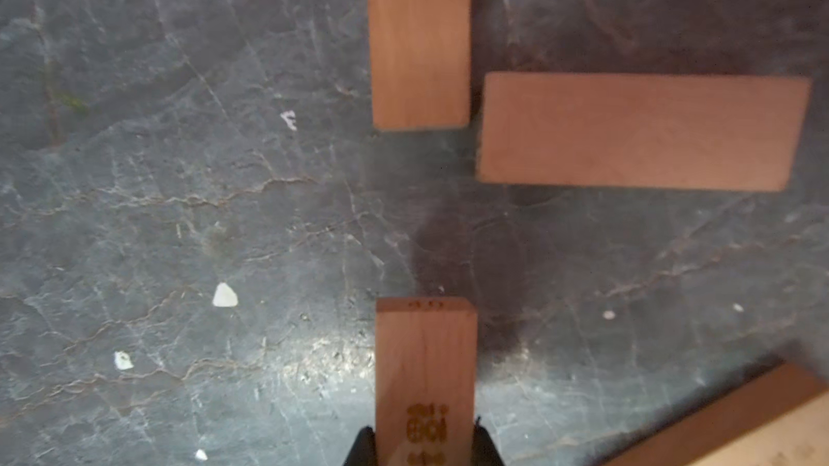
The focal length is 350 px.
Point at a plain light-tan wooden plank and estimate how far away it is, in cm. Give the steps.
Pixel: (705, 133)
Endpoints: (482, 125), (799, 134)
Size in the image = √((799 − 482)² + (134 − 125)²) = 317 px
Real size ≈ 7.6 cm
Distance = focal length × real size / size in the image = 350 × 7.6 / 317 = 8.4 cm
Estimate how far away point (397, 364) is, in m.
0.087
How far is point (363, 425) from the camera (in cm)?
12.7
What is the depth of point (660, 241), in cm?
10.6
